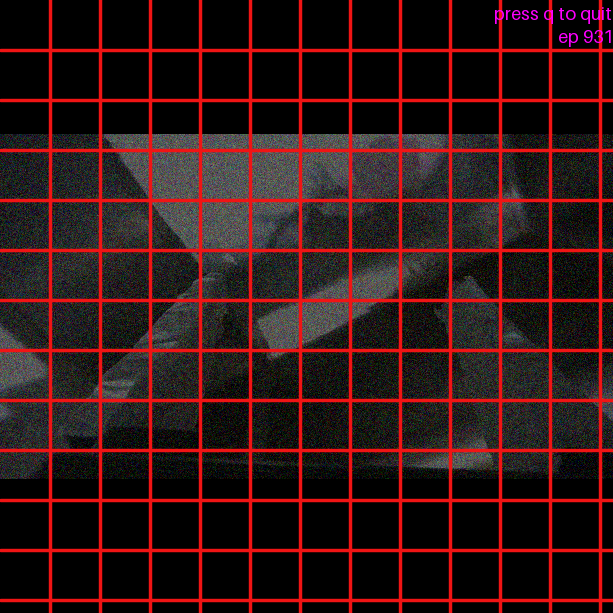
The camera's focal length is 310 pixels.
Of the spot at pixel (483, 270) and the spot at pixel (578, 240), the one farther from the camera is the spot at pixel (483, 270).
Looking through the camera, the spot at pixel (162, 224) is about 35.9 centimeters away.
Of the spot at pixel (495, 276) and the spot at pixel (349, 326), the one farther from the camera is the spot at pixel (349, 326).
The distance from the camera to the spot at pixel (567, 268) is 29.0 centimeters.
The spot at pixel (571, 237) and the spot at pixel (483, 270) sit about 8.4 centimeters from each other.
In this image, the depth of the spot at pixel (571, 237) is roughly 30.7 centimeters.
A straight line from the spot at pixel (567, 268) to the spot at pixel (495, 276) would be 6.3 centimeters long.
